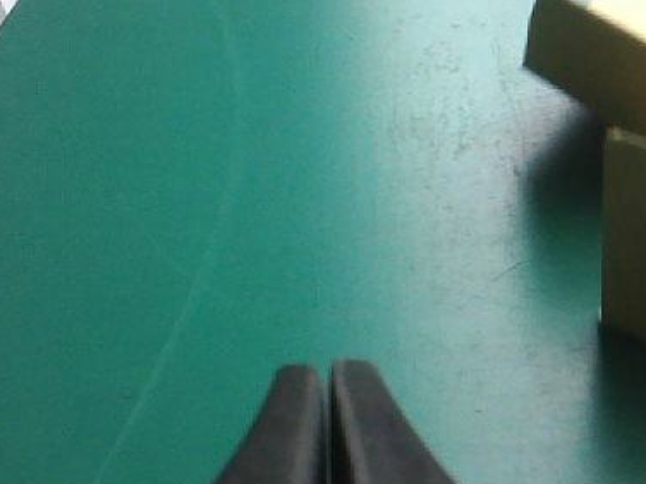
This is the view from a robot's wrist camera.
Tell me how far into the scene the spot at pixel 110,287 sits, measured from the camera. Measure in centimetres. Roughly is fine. 40 centimetres
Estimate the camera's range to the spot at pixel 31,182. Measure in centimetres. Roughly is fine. 47 centimetres
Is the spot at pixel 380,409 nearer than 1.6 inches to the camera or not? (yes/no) no
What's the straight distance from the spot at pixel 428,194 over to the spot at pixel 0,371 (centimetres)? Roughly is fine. 21 centimetres
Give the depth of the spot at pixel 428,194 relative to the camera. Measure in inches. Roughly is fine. 17 inches
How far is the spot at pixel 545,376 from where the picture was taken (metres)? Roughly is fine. 0.33 metres
